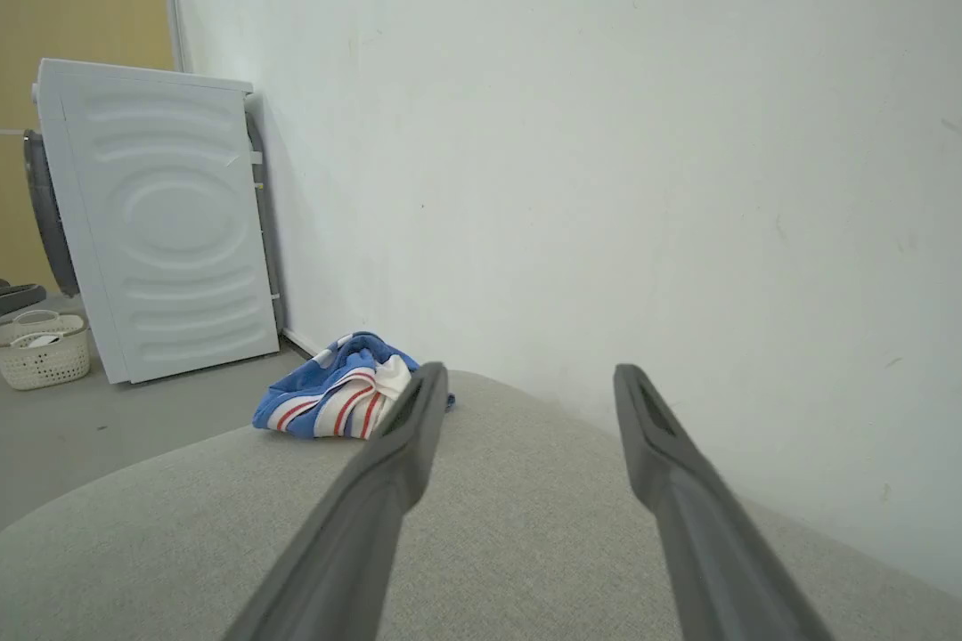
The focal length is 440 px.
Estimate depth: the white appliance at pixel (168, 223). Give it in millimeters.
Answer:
1296 mm
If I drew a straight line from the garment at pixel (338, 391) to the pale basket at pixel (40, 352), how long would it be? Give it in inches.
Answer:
65.1 in
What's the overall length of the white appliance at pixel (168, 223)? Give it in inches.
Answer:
35.9 in
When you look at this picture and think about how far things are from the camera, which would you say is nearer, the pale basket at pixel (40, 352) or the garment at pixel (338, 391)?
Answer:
the garment
